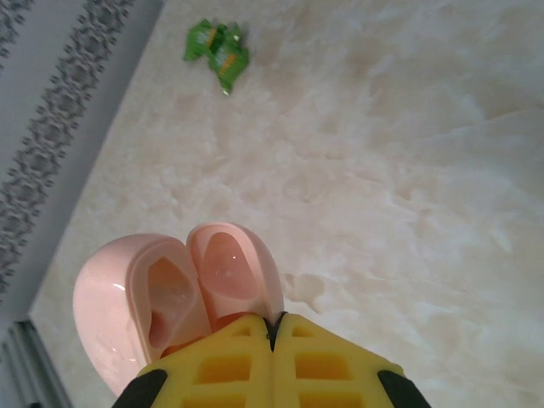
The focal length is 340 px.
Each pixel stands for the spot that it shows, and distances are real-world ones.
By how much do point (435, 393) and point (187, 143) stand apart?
1.247 feet

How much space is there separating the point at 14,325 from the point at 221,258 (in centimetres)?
75.1

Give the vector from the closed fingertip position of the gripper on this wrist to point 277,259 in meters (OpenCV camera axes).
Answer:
(0.004, 0.011, 0.208)

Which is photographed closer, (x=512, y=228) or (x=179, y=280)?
(x=179, y=280)

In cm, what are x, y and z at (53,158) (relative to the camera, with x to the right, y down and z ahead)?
(-40.7, -9.1, 61.5)

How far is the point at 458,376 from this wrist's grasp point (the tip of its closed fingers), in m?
0.164

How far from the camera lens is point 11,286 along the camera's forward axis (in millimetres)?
615

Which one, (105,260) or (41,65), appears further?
(41,65)

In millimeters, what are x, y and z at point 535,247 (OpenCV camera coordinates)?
(153, 23, 192)

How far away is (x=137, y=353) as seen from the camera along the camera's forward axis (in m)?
0.073

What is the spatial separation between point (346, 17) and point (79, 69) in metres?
0.515

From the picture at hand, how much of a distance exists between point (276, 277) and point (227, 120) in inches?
13.57

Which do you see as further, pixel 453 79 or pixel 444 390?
pixel 453 79

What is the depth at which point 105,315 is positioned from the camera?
75 millimetres

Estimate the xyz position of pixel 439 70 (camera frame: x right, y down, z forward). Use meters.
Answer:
(0.130, -0.107, 0.259)

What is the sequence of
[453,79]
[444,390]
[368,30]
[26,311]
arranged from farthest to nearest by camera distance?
1. [26,311]
2. [368,30]
3. [453,79]
4. [444,390]

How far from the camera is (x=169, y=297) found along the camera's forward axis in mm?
85

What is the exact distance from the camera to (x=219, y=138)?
0.405 metres

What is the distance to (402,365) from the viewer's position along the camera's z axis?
0.216 metres

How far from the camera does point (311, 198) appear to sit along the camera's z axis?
0.298m

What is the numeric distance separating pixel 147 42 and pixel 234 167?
481 mm

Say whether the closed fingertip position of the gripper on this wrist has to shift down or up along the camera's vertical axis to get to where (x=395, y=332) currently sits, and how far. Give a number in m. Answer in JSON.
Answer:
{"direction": "down", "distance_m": 0.049}

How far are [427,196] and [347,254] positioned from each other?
0.073 meters

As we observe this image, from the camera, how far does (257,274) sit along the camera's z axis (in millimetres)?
83

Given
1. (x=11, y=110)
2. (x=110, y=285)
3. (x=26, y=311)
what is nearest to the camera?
(x=110, y=285)

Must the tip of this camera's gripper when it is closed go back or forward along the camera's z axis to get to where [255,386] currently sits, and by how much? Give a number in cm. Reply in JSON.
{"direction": "back", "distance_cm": 3.5}

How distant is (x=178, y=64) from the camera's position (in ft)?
1.723
